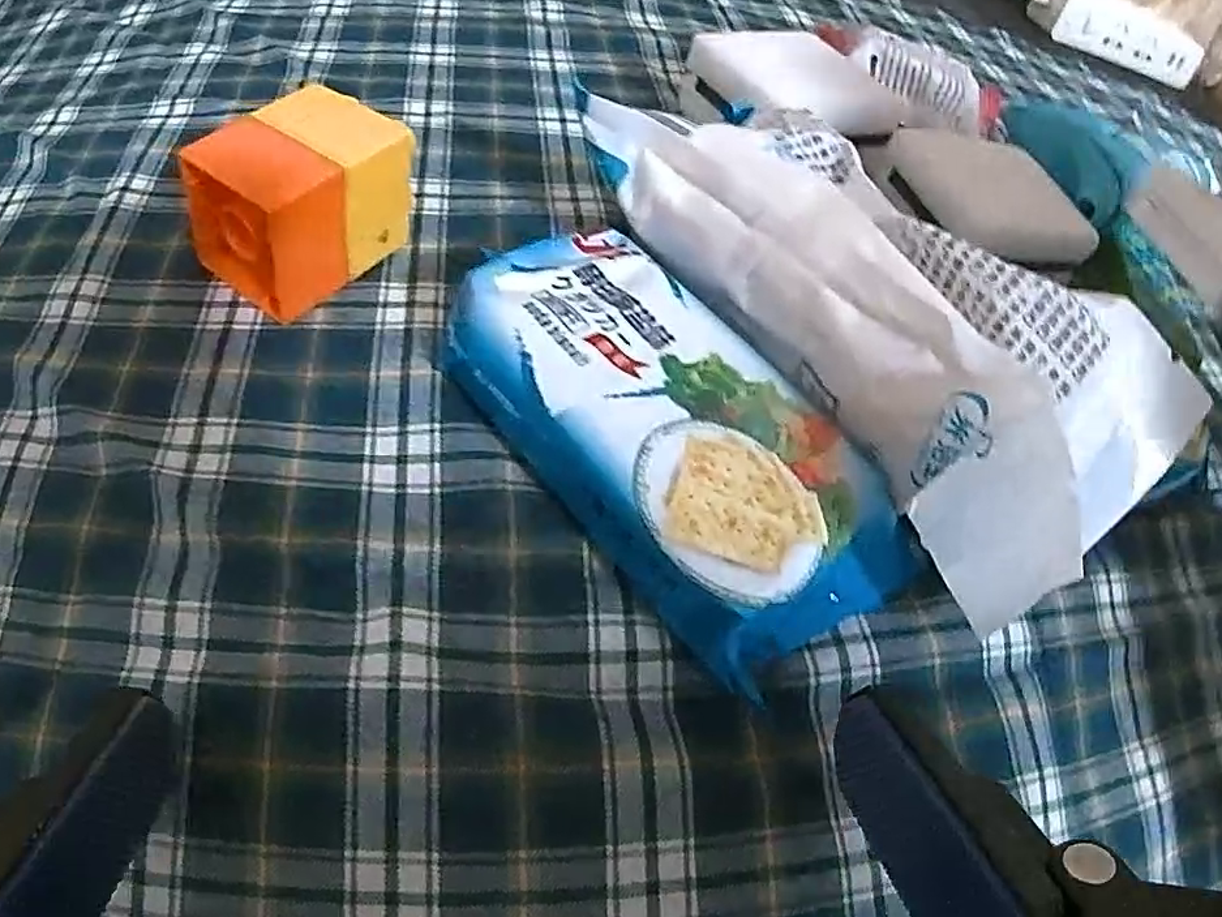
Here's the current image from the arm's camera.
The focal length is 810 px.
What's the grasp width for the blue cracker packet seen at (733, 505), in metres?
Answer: Around 0.043 metres across.
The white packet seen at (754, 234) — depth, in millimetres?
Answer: About 139 millimetres from the camera.
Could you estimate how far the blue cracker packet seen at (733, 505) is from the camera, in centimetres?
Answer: Estimated at 11.9 centimetres.
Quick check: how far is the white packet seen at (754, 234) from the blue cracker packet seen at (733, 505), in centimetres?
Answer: Approximately 5.3 centimetres.
